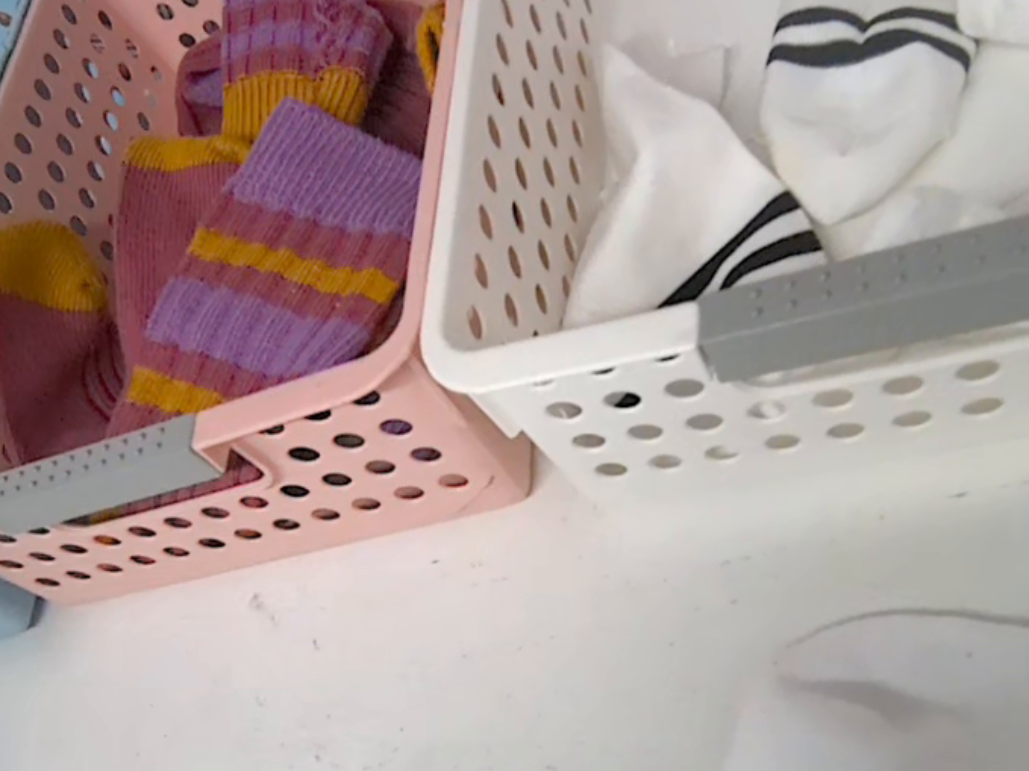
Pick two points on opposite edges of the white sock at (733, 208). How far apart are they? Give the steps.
True size ≈ 5.5 cm
Opposite edges: (611, 189), (807, 220)
Size in pixels = √((807 − 611)² + (220 − 189)²) = 198 px
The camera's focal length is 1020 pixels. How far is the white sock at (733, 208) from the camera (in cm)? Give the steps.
Distance from the camera = focal length × true size / size in pixels = 1020 × 5.5 / 198 = 28.3 cm
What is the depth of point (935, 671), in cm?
22.7
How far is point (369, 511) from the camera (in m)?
0.307
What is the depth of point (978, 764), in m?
0.203
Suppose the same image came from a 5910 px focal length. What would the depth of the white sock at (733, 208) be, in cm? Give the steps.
Distance from the camera = focal length × true size / size in pixels = 5910 × 5.5 / 198 = 164.2 cm
